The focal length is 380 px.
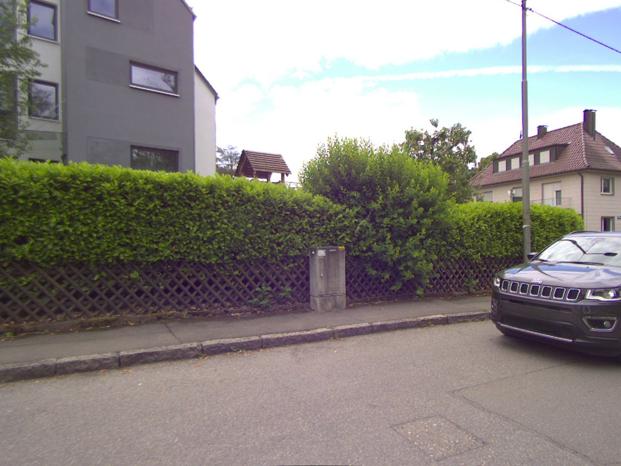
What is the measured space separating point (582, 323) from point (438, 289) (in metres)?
4.34

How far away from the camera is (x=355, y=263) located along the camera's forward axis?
308 inches

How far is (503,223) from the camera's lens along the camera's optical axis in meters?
9.99

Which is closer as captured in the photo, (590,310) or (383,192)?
(590,310)

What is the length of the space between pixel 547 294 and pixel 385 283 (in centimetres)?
368

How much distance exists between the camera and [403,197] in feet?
26.1

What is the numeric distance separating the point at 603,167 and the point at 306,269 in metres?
29.7

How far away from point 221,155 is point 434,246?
65349 mm

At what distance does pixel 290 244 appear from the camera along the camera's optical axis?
7276 mm

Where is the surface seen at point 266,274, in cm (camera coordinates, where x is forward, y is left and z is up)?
(687, 80, -71)

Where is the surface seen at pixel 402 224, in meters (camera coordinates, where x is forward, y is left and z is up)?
(7.75, -1.89, 0.17)

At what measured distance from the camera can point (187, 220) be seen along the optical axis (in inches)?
248

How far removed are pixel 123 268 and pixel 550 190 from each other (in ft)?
106

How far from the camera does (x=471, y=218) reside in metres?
9.36

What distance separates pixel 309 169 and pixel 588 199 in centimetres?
2778

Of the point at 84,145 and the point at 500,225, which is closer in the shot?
the point at 500,225

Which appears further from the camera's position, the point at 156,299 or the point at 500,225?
the point at 500,225

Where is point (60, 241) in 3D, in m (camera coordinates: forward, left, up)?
(5.51, 3.55, -0.12)

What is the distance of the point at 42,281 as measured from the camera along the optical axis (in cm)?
548

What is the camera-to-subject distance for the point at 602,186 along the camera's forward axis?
29907mm

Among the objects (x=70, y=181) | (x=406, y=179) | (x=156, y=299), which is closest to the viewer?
(x=70, y=181)

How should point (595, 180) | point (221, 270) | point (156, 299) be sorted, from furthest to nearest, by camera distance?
point (595, 180)
point (221, 270)
point (156, 299)

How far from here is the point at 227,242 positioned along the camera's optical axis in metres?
6.62
